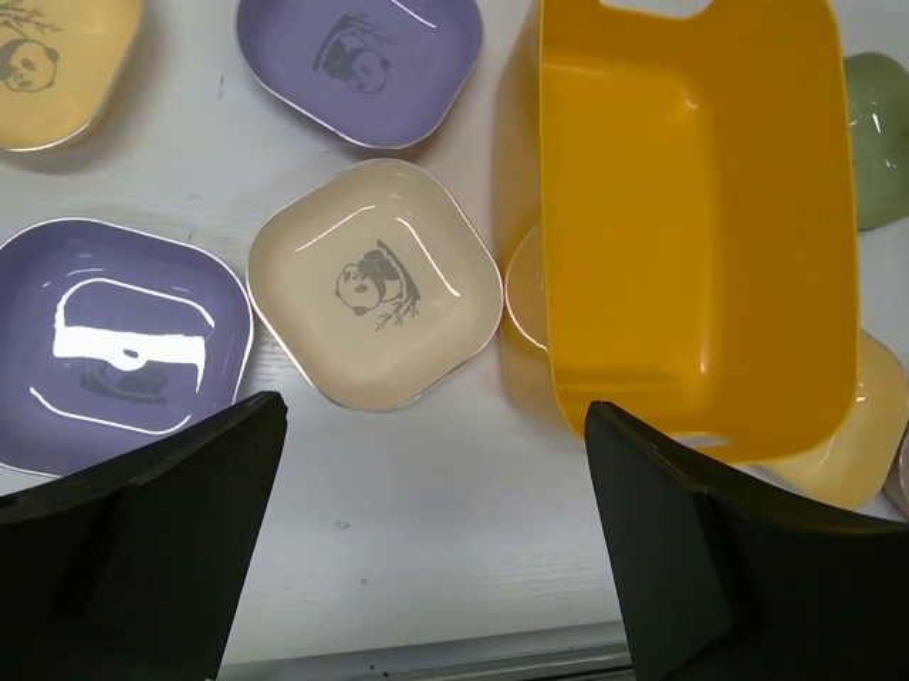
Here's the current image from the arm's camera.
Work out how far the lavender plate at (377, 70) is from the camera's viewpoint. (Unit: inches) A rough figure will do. 15 in
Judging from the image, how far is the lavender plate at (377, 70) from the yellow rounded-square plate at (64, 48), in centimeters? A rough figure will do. 19 cm
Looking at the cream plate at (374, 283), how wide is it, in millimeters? 144 mm
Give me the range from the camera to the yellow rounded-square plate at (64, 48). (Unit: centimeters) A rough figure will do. 34 cm
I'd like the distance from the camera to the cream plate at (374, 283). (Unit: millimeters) 380 mm
